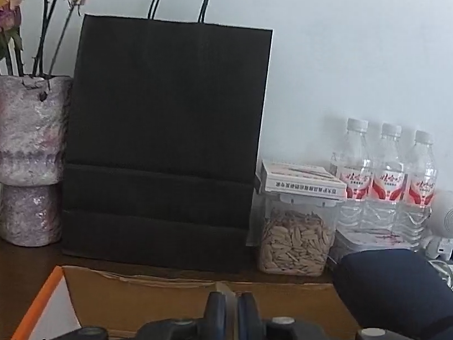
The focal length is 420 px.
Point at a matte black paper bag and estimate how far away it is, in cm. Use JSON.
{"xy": [165, 123], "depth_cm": 51.8}
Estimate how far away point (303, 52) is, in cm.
61.2
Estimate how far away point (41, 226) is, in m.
0.55
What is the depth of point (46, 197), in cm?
54.3
